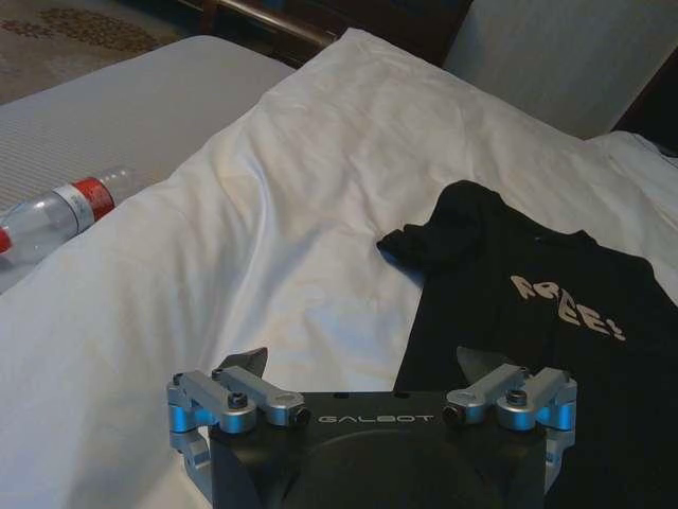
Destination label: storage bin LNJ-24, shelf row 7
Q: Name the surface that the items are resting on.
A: The items are resting on a bed with rumpled white bedding.
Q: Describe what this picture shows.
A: A robot gripper is held over a bed with white bedding, where a black T-shirt with pale lettering is laid out on the right and a clear plastic bottle with a red and white label lies on the left.
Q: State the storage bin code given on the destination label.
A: The storage bin code is LNJ-24.
Q: How far back from the lens is the T-shirt at x=530, y=298 in m? Reply in plain English.
A: Looking through the camera, the T-shirt at x=530, y=298 is about 0.505 m away.
Q: Give me the depth of pixel x=241, y=79. (in m) Reply in plain English.
A: From the look of it, pixel x=241, y=79 is 1.291 m from the camera.
Q: At what distance from the camera does pixel x=87, y=492 appear in m? Reply in plain English.
A: Pixel x=87, y=492 is at a depth of 0.213 m.
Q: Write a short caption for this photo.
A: A robot gripper reaches over a black T-shirt and a plastic bottle on a bed.
